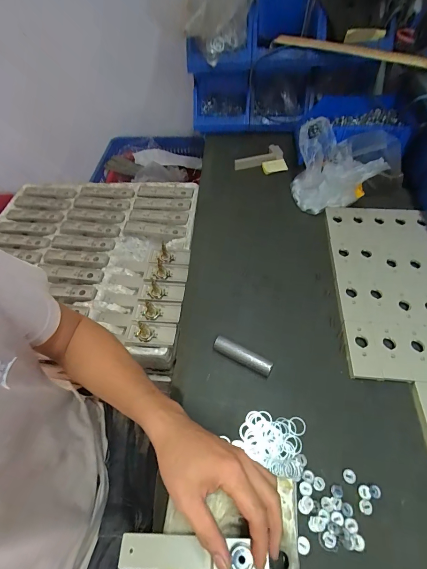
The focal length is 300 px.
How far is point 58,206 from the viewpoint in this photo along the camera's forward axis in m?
0.817

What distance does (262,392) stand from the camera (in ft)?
1.447

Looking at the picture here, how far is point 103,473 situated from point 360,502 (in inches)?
14.33

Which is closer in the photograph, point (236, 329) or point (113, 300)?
point (236, 329)

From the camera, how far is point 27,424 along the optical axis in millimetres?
326

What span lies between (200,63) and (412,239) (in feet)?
2.009

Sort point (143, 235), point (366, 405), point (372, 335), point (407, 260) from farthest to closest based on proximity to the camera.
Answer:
1. point (143, 235)
2. point (407, 260)
3. point (372, 335)
4. point (366, 405)

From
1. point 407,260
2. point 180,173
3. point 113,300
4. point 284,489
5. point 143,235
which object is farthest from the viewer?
point 180,173

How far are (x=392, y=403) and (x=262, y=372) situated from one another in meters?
0.189

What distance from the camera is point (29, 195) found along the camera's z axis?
0.858 m

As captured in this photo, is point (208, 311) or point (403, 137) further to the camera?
point (403, 137)

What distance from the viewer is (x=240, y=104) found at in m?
0.861

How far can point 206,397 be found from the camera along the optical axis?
0.439 meters

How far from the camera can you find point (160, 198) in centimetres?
80.1

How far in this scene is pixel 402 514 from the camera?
13.85 inches

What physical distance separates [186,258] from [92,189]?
0.394 m

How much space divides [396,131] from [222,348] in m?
0.641

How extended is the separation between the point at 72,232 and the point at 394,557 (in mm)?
831

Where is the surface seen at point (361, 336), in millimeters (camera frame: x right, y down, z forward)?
(238, 84, 478)

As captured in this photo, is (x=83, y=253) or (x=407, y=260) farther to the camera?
(x=83, y=253)

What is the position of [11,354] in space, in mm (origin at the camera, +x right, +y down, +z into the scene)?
(-206, 72, 304)

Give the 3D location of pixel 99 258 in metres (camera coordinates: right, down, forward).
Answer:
(-0.267, -0.061, 0.698)

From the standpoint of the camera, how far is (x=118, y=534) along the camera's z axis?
1.370 feet
